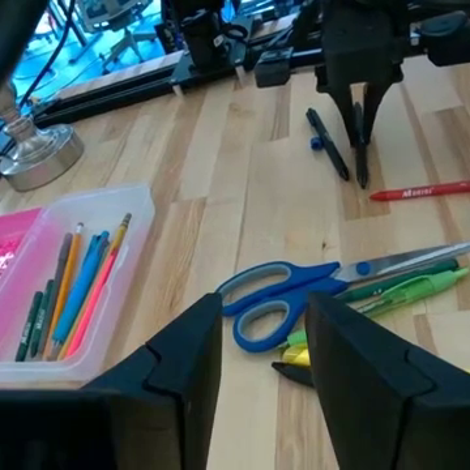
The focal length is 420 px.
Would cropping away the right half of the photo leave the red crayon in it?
no
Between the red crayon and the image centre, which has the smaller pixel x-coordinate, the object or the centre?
the centre
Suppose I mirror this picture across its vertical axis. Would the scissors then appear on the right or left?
left
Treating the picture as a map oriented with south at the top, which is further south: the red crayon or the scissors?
the red crayon
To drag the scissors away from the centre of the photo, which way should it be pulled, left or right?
right
